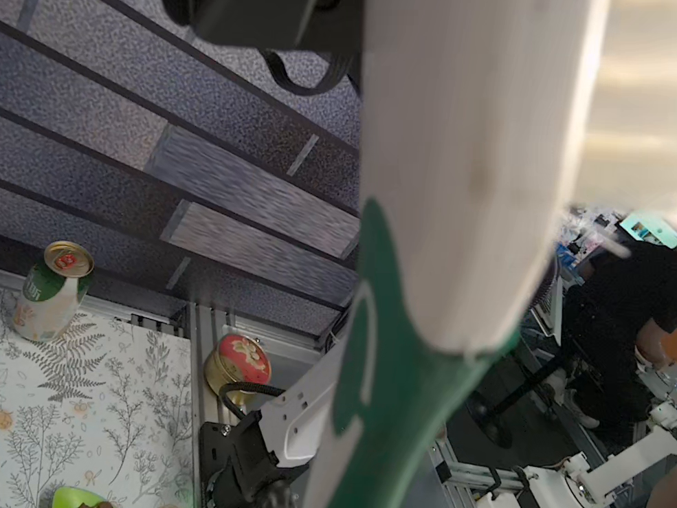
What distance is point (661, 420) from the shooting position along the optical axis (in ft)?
3.30

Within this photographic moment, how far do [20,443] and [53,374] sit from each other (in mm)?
89

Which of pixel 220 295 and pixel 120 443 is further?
pixel 220 295

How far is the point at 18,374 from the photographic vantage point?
0.52 m

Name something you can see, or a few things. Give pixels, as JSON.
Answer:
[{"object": "brush", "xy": [449, 232]}]

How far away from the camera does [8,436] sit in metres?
0.48

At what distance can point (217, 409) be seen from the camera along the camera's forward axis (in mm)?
679

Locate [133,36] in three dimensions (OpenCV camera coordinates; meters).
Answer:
(-0.234, -0.232, 0.512)

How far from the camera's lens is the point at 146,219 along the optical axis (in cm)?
66.5

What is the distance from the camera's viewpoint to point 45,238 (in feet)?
2.10

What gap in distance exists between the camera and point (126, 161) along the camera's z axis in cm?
60.1

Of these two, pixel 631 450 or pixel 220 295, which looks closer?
pixel 220 295

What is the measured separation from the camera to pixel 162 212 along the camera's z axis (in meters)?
0.67

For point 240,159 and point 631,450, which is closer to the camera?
point 240,159

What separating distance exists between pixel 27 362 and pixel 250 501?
0.31 m

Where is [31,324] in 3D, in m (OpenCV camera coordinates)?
(-0.371, 0.080, 0.543)

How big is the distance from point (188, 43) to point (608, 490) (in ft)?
3.63

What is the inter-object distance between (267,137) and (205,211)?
0.469 feet
